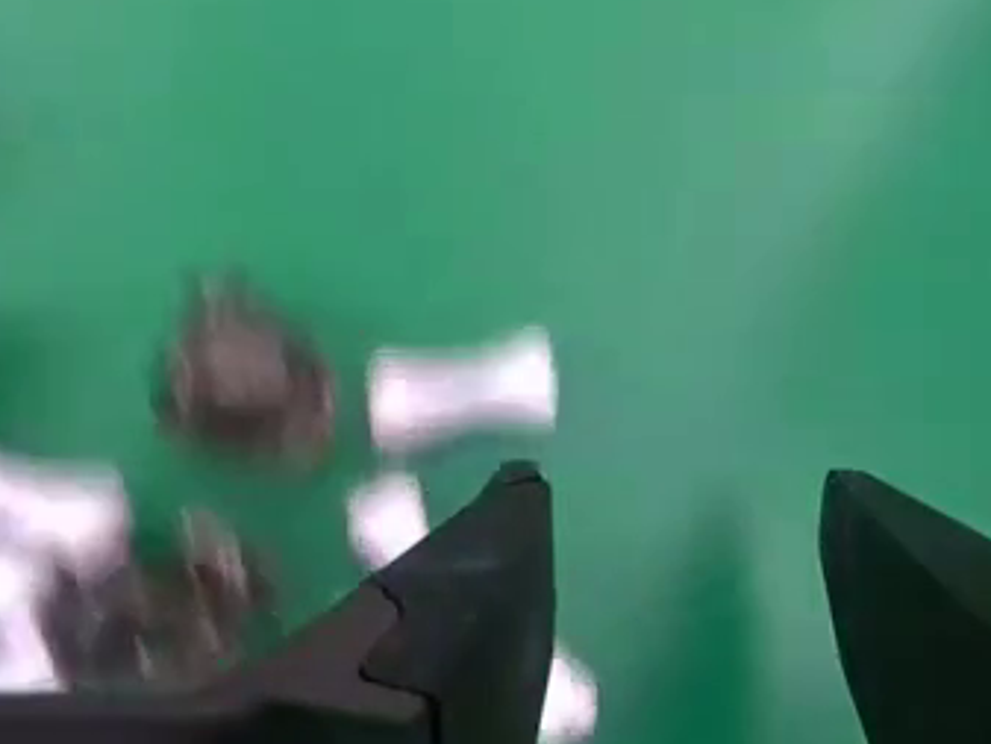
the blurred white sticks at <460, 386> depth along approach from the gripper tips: 2.7 cm.
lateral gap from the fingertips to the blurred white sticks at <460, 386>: 3.0 cm left.
